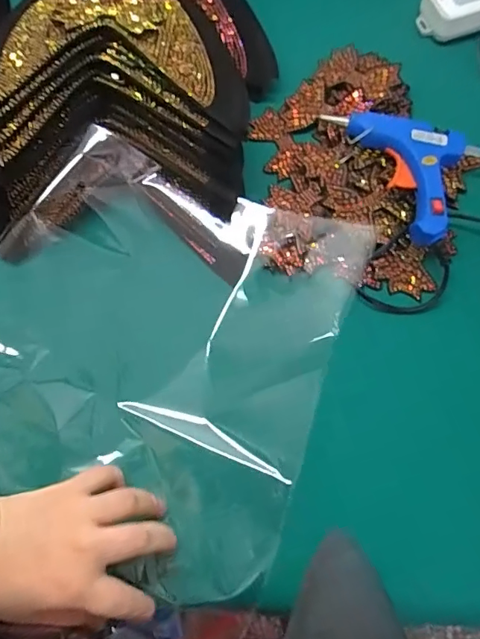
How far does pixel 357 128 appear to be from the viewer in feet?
1.407

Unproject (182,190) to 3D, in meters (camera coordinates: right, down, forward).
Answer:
(-0.049, -0.112, 0.430)

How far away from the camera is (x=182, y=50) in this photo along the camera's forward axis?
40.4cm

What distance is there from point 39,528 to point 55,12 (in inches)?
15.46

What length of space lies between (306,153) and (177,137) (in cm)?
12.4

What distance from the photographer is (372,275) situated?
0.424 meters

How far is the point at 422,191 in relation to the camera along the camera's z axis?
1.360ft

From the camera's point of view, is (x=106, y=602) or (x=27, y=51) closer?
(x=106, y=602)

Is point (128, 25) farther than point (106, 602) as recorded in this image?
Yes

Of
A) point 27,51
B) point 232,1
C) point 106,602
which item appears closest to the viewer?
point 106,602

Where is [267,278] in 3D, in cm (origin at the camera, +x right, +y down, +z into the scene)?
(2.4, -3.5, 43.1)

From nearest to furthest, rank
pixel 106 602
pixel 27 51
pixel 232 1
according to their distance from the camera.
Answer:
pixel 106 602 < pixel 27 51 < pixel 232 1

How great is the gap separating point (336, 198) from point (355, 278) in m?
0.071

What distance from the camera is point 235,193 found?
40.7 centimetres

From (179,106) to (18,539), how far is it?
0.325 meters

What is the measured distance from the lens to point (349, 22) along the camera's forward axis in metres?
0.628

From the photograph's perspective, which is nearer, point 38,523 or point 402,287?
point 38,523

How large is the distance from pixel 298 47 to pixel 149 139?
0.362 meters

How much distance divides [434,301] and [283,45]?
442 millimetres

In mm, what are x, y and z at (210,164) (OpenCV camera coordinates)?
(-24, -124, 398)

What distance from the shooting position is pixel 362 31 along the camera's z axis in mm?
632

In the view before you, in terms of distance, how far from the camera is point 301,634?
28.2 centimetres

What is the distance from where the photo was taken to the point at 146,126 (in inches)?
16.09
